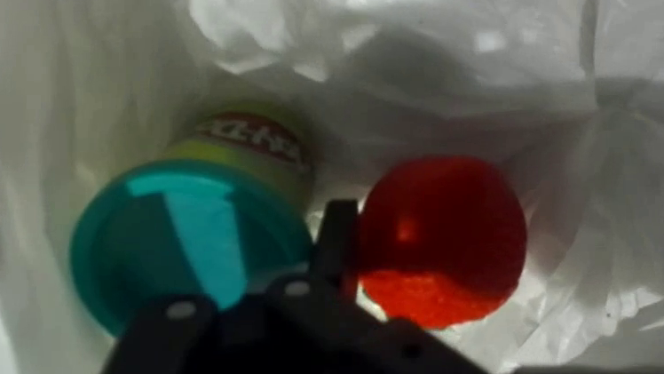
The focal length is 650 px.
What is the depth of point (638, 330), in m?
0.18
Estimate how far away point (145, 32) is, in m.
0.16
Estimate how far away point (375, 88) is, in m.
0.16
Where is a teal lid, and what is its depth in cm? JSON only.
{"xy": [186, 229], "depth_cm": 13.9}
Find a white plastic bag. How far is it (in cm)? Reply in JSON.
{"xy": [628, 0], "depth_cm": 15.8}
